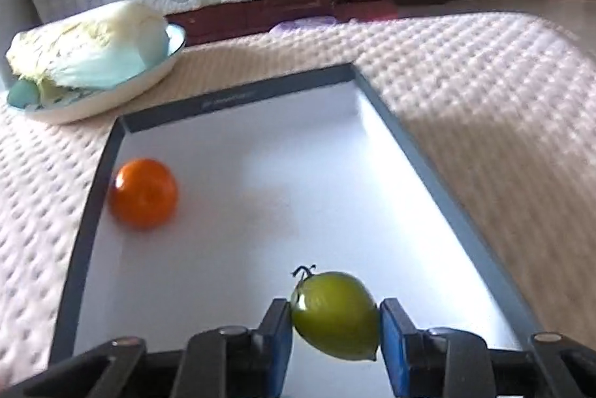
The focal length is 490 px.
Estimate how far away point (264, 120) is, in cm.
33.5
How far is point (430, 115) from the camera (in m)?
0.353
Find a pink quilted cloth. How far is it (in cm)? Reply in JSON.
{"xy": [553, 155], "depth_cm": 29.8}
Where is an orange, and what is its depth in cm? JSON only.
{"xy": [143, 193], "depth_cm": 26.4}
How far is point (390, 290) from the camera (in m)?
0.222
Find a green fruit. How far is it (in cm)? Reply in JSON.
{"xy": [335, 315], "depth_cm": 13.1}
